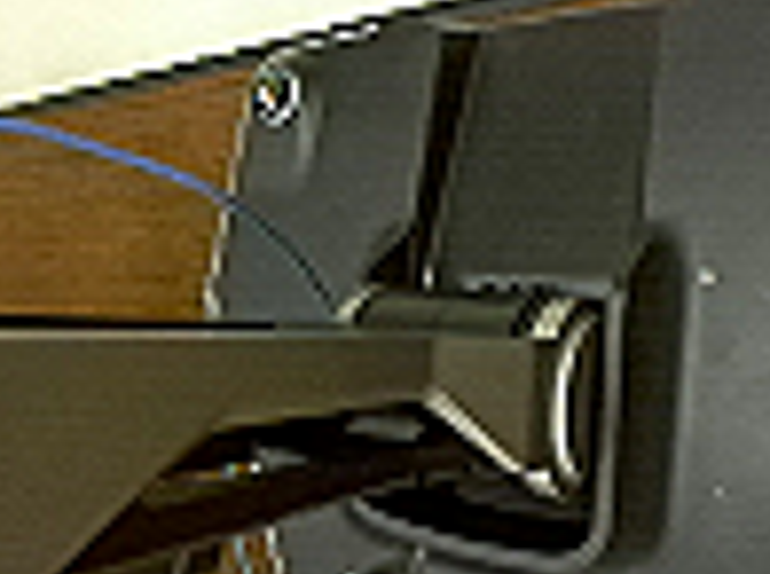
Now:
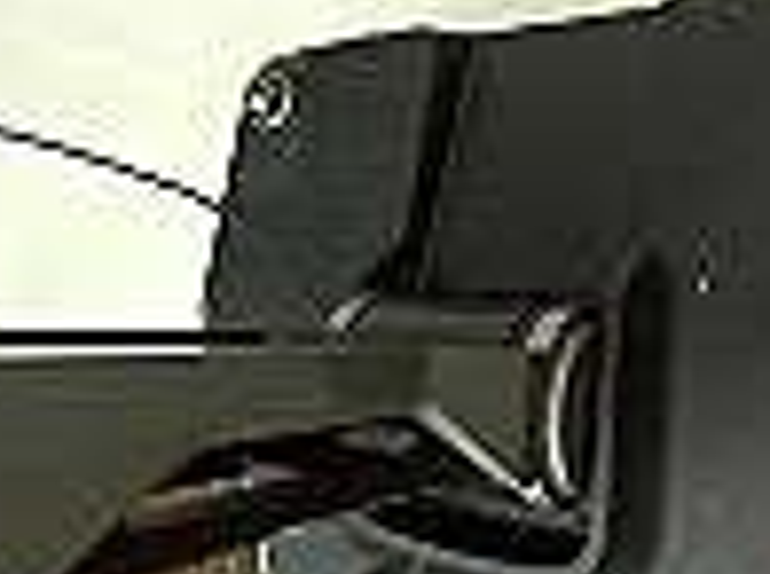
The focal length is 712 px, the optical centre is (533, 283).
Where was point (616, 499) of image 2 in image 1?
[621, 486]
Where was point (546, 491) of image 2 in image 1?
[552, 477]
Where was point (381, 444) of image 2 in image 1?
[387, 429]
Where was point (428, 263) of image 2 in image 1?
[435, 255]
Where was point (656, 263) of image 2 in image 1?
[657, 255]
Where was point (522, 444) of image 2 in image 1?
[528, 429]
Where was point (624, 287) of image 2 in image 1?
[626, 279]
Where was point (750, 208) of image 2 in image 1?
[753, 199]
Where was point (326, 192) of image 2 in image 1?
[333, 186]
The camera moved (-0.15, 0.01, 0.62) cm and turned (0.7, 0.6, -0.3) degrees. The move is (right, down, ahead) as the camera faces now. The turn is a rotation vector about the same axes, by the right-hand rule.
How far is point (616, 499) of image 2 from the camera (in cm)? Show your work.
Match in image 1: (621, 486)
Lens distortion: small
Corrected for the turn = (621, 486) rotated by (-0.7, -0.6, 0.3) degrees = (613, 496)
Shift in x = 613 - 616 = -3 px, too small to triangulate
Depth ≈ 42.7 cm
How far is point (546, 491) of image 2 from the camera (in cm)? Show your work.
Match in image 1: (552, 477)
Lens distortion: small
Corrected for the turn = (552, 477) rotated by (-0.7, -0.6, 0.3) degrees = (544, 486)
Shift in y = 486 - 491 = -5 px, too small to triangulate
Depth ≈ 40.2 cm
